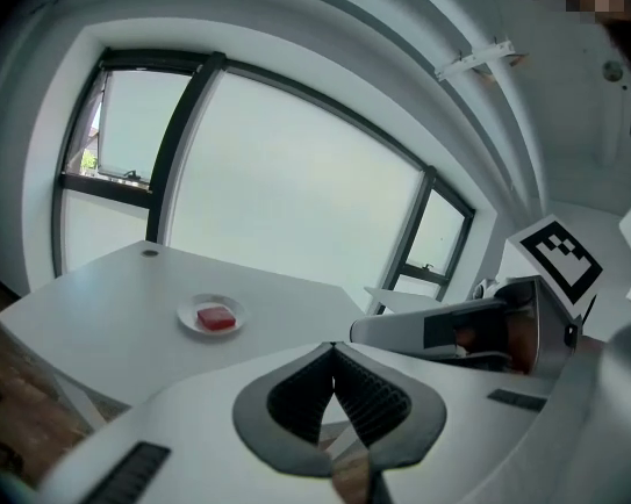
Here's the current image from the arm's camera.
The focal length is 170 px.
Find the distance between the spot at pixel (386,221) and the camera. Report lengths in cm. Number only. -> 112.8
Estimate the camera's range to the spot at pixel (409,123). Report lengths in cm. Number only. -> 62.4
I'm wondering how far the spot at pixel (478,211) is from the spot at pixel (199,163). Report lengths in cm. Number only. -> 208.7
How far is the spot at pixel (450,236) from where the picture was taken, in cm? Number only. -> 138.2
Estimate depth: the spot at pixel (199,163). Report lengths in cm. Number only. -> 61.2
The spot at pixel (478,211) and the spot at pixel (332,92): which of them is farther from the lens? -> spot at pixel (478,211)
